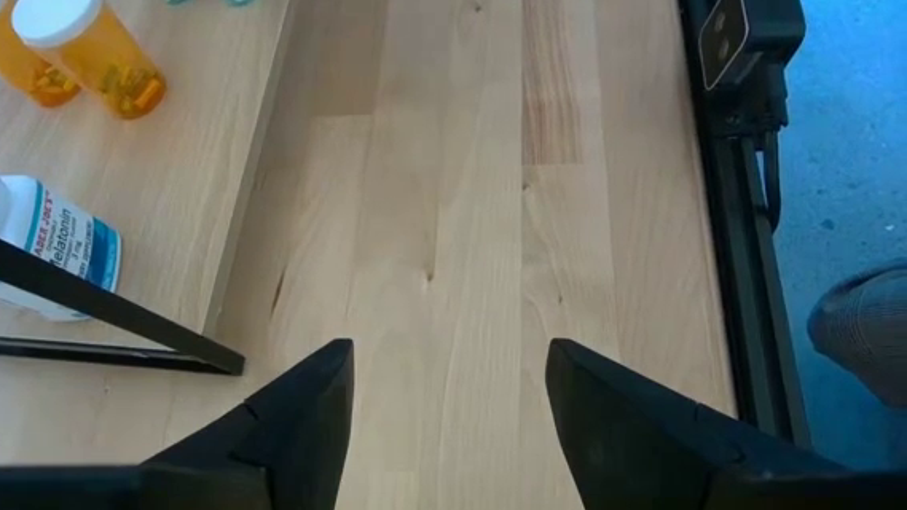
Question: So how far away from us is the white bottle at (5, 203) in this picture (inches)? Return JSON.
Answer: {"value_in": 8.2}

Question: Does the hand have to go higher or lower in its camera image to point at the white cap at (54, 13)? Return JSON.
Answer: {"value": "up"}

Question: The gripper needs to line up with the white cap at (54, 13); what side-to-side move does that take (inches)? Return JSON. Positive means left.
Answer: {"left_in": 7.2}

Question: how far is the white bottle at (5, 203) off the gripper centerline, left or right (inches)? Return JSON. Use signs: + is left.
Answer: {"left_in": 6.7}

